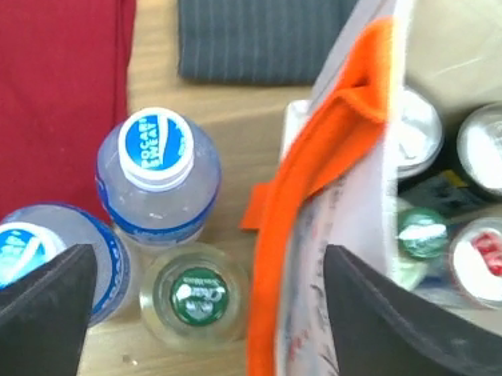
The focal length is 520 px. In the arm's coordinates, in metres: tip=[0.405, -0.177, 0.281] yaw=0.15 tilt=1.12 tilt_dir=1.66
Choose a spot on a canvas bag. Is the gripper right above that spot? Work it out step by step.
Canvas bag: pixel (486, 18)
Where the gripper would land: (192, 281)
Offset right in the picture ≈ 0.118 m
Offset up in the picture ≈ 0.105 m
Picture right, in the arm's axes = (cos(yaw), sin(yaw)) = (cos(0.15), sin(0.15)) = (0.989, 0.149)
Picture up, in the arm's axes = (-sin(yaw), cos(yaw)) = (-0.149, 0.989)
Move = offset right * picture right + offset up * picture up = 0.118 * (0.989, 0.149) + 0.105 * (-0.149, 0.989) = (0.101, 0.121) m
New position = tip + move = (0.405, -0.177) + (0.101, 0.121) = (0.506, -0.056) m
Distance to move = sqrt(0.101^2 + 0.121^2) = 0.158 m
Lined up (within 0.02 m)? 0.158 >= 0.02, so no
